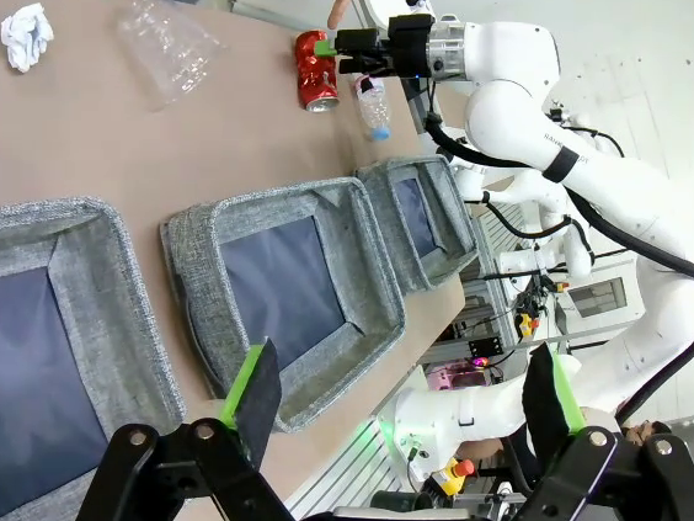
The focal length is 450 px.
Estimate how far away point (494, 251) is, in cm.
195.5
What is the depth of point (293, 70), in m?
0.640
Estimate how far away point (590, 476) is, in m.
0.078
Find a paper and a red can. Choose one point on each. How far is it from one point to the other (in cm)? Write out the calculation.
Paper: pixel (27, 32), depth ≈ 25.6 cm
Red can: pixel (318, 90), depth ≈ 62.8 cm
Gap across the image ≈ 20.9 cm
Depth gap = 62.8 - 25.6 = 37.2 cm
Straight-line distance = √(gap across the image² + depth gap²) = √(20.9² + 37.2²) = 42.7 cm
